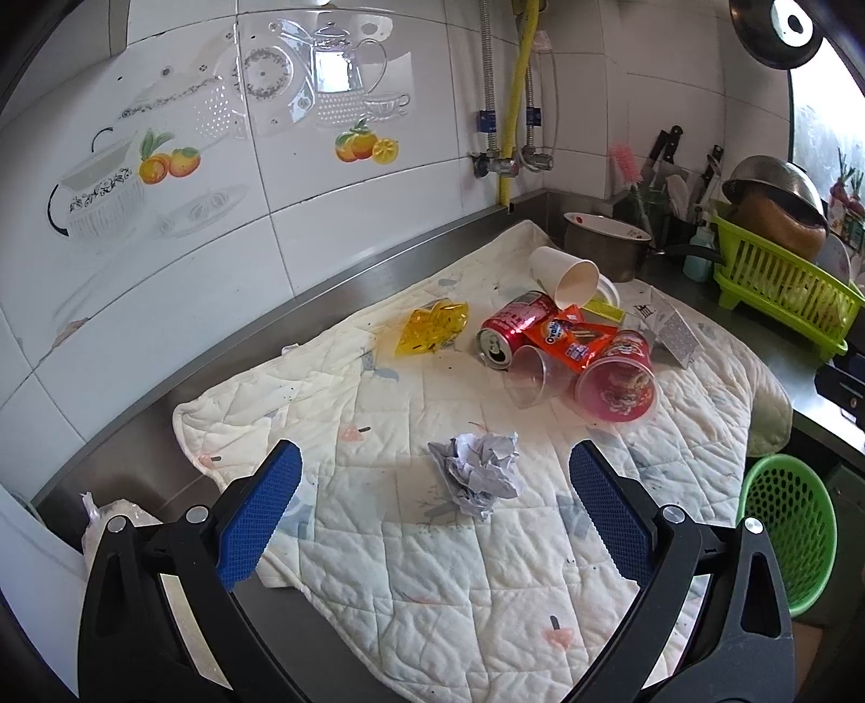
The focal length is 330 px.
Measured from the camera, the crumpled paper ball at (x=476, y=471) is 25.2 cm away.
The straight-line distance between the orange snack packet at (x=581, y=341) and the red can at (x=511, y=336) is 8.1 cm.
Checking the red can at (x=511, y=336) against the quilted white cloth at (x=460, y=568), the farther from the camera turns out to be the red can.
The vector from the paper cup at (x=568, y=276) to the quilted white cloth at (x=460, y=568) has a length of 34.8 cm.
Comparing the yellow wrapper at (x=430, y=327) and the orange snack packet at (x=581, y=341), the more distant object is the yellow wrapper.
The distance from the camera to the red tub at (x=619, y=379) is 37.2 cm.
